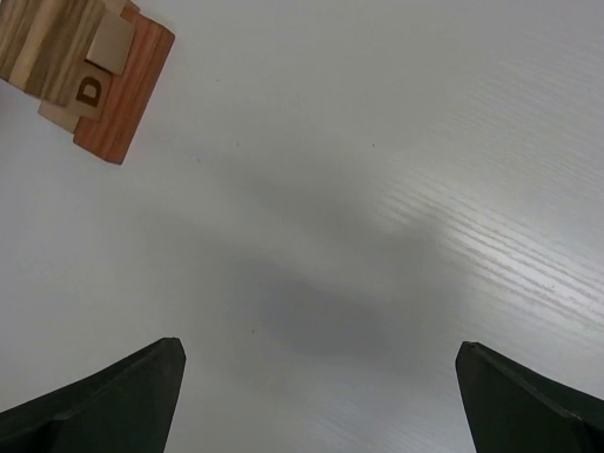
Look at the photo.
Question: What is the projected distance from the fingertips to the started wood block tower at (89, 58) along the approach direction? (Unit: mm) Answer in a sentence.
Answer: It's 183 millimeters.

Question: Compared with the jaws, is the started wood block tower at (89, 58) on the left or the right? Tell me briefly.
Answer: Left for the started wood block tower at (89, 58).

